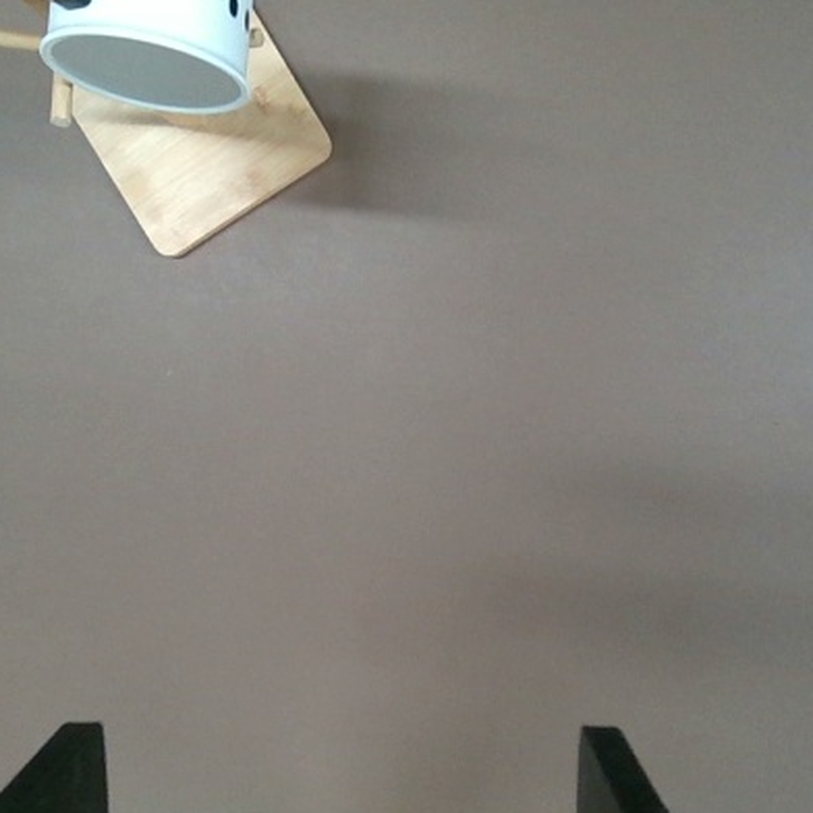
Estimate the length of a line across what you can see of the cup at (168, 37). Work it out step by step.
Real span ≈ 8.7 cm
Edge pixels: (42, 37), (251, 37)
Apparent span = 251 - 42 = 209 px
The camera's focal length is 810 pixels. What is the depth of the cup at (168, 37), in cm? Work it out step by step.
Distance = focal length · real span / apparent span = 810 · 8.7 / 209 = 33.7 cm
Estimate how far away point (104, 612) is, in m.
0.687
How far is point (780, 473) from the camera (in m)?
0.633
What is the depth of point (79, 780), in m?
0.139
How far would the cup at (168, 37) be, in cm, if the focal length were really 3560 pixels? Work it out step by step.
Distance = focal length · real span / apparent span = 3560 · 8.7 / 209 = 148.2 cm
